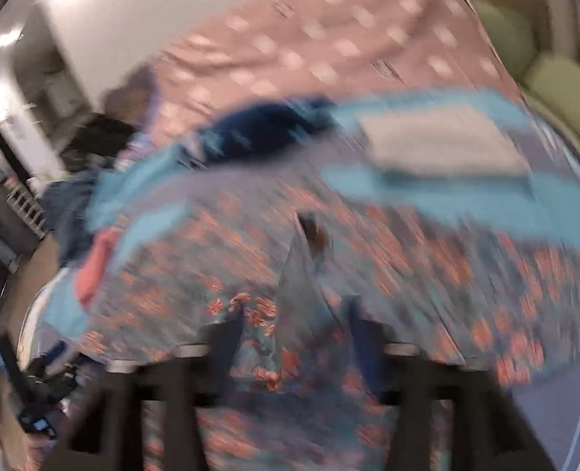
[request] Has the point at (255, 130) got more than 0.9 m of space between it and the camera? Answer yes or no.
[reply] No.
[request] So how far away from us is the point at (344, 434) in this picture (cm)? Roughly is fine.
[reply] The point at (344, 434) sits about 14 cm away.
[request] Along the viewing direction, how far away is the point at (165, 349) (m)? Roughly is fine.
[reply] 0.24 m or so.
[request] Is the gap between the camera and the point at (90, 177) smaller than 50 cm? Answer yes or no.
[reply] No.
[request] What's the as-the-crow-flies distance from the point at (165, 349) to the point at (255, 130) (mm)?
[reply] Just about 334 mm.
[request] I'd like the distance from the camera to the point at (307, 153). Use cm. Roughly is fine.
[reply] About 39 cm from the camera.
